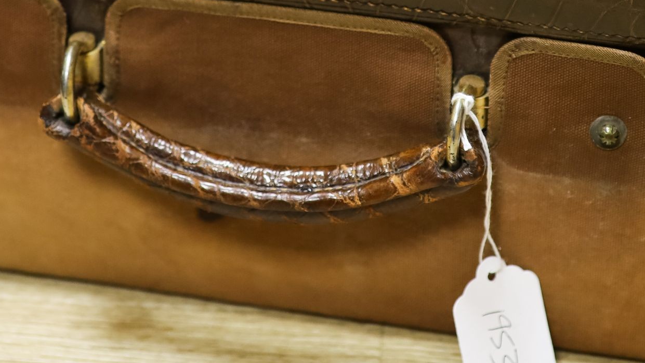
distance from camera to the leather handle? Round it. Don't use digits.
Sixty-six centimetres
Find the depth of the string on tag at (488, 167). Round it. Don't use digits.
Sixty-six centimetres
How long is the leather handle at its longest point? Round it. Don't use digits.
Twelve centimetres
